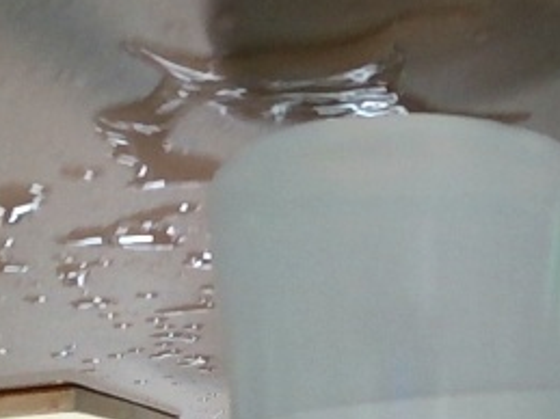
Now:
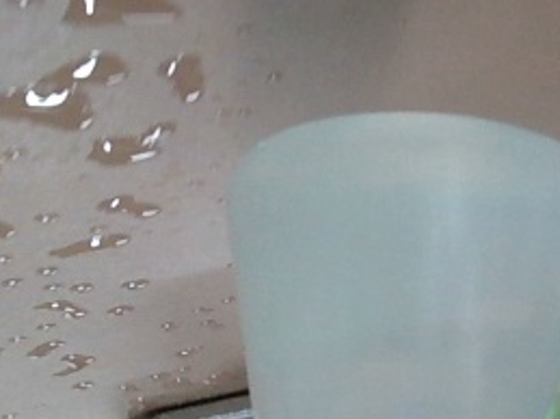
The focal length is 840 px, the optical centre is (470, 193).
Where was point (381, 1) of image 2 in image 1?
hidden
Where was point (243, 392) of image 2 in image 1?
hidden
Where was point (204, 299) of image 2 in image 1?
hidden
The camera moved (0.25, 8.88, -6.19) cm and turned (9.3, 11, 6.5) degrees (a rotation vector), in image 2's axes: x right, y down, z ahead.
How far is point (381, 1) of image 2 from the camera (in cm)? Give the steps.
Match in image 1: hidden, so can't triangulate
Depth: about 27.1 cm
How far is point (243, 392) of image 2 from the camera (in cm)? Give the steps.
Match in image 1: hidden, so can't triangulate
Depth: about 61.4 cm
